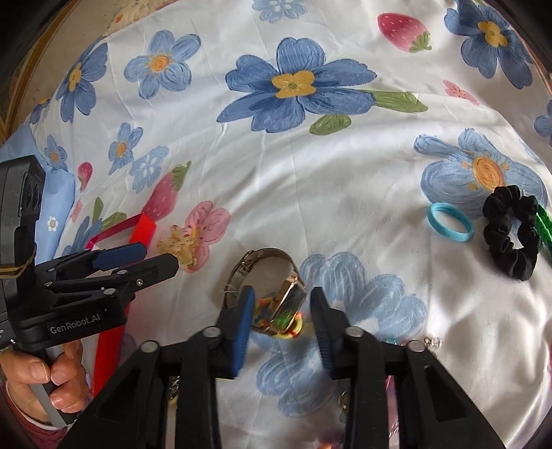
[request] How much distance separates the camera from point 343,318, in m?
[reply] 0.090
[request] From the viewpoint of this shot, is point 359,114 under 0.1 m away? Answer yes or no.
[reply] No.
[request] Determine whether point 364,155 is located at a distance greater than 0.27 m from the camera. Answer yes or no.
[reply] No.
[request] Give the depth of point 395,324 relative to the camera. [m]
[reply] 0.105
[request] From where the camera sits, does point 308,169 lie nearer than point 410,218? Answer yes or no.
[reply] No.
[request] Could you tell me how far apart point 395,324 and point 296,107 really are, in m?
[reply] 0.304
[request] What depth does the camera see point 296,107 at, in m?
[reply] 0.278
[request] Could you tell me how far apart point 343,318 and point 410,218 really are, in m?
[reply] 0.092
